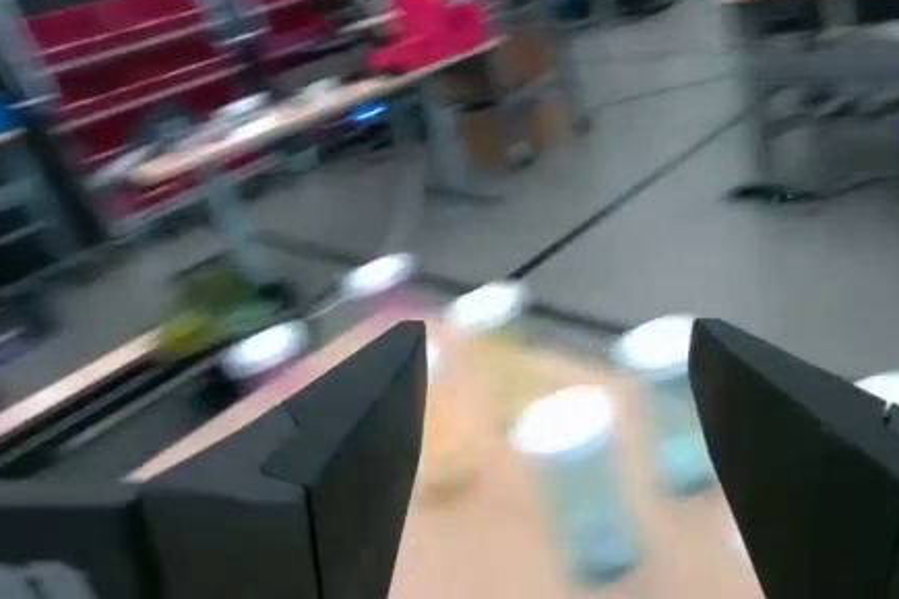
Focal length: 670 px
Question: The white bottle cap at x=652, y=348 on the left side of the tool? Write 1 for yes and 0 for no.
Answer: 0

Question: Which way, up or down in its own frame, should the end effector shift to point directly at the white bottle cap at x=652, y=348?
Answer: down

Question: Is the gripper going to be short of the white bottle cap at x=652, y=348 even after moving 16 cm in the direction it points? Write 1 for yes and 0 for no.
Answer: 0

